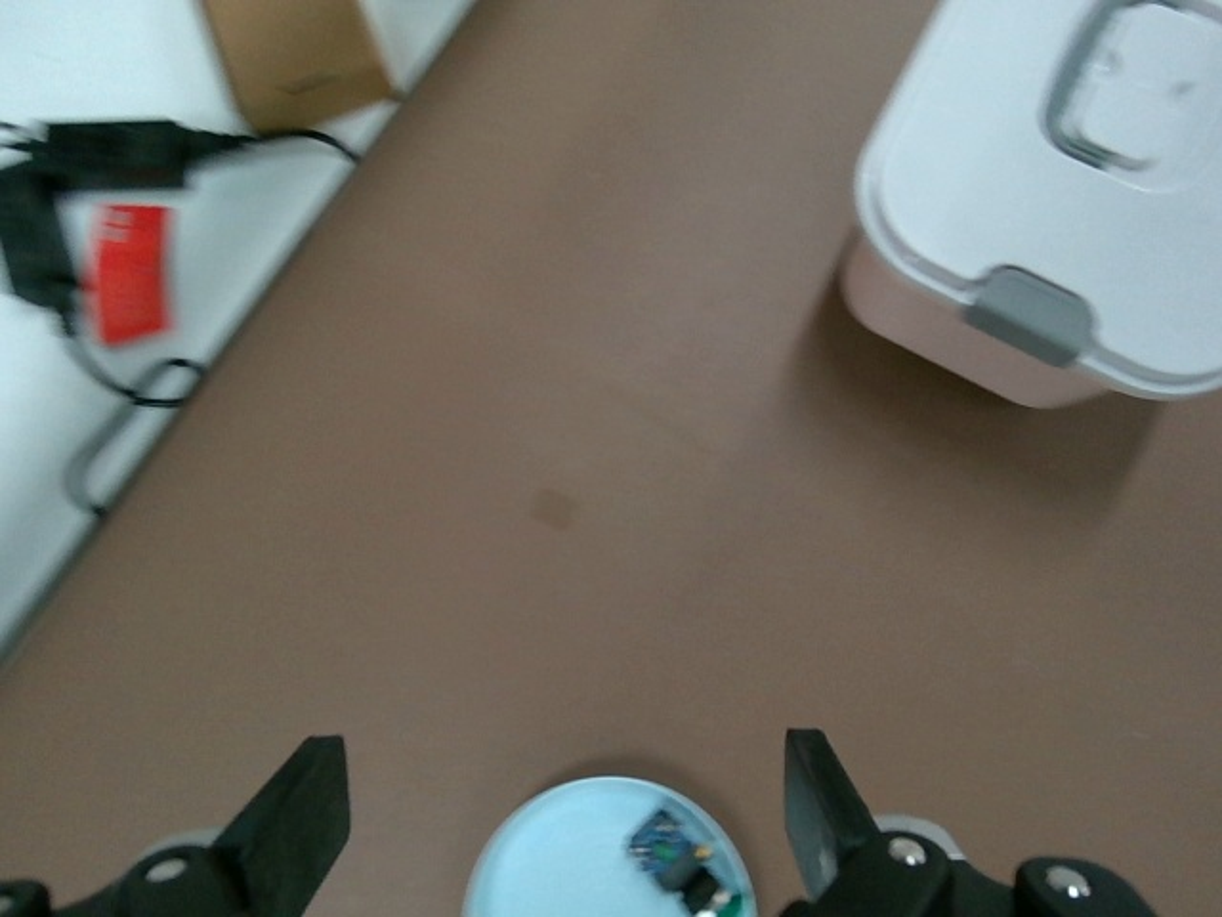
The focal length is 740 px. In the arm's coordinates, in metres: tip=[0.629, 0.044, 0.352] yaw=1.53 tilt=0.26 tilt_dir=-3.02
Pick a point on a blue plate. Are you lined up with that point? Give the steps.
Blue plate: at (552, 881)
Where the gripper would land: (627, 639)
Offset right in the picture ≈ -0.053 m
Offset up in the picture ≈ -0.157 m
Picture right, in the arm's axes = (cos(yaw), sin(yaw)) = (cos(1.53), sin(1.53)) = (0.041, 0.999)
Picture up, in the arm's axes = (-sin(yaw), cos(yaw)) = (-0.999, 0.041)
Move = offset right * picture right + offset up * picture up = -0.053 * (0.041, 0.999) + (-0.157) * (-0.999, 0.041) = (0.155, -0.059) m
Goal = tip + move = (0.629, 0.044) + (0.155, -0.059) = (0.784, -0.015) m
Distance to move = sqrt(0.155^2 + (-0.059)^2) = 0.166 m
Lined up (within 0.02 m)? 0.166 >= 0.02, so no
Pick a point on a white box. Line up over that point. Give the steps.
White box: at (1072, 213)
Where the gripper would land: (627, 639)
Offset right in the picture ≈ 0.252 m
Offset up in the picture ≈ 0.233 m
Picture right, in the arm's axes = (cos(yaw), sin(yaw)) = (cos(1.53), sin(1.53)) = (0.041, 0.999)
Picture up, in the arm's axes = (-sin(yaw), cos(yaw)) = (-0.999, 0.041)
Move = offset right * picture right + offset up * picture up = 0.252 * (0.041, 0.999) + 0.233 * (-0.999, 0.041) = (-0.222, 0.261) m
Goal = tip + move = (0.629, 0.044) + (-0.222, 0.261) = (0.407, 0.305) m
Distance to move = sqrt((-0.222)^2 + 0.261^2) = 0.343 m
Lined up to begin with (within 0.02 m)? 0.343 >= 0.02, so no
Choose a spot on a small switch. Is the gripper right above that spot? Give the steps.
Small switch: at (682, 862)
Where the gripper would land: (627, 639)
Offset right in the picture ≈ 0.034 m
Offset up in the picture ≈ -0.137 m
Picture right, in the arm's axes = (cos(yaw), sin(yaw)) = (cos(1.53), sin(1.53)) = (0.041, 0.999)
Picture up, in the arm's axes = (-sin(yaw), cos(yaw)) = (-0.999, 0.041)
Move = offset right * picture right + offset up * picture up = 0.034 * (0.041, 0.999) + (-0.137) * (-0.999, 0.041) = (0.138, 0.028) m
Goal = tip + move = (0.629, 0.044) + (0.138, 0.028) = (0.767, 0.072) m
Distance to move = sqrt(0.138^2 + 0.028^2) = 0.141 m
Lined up (within 0.02 m)? 0.141 >= 0.02, so no
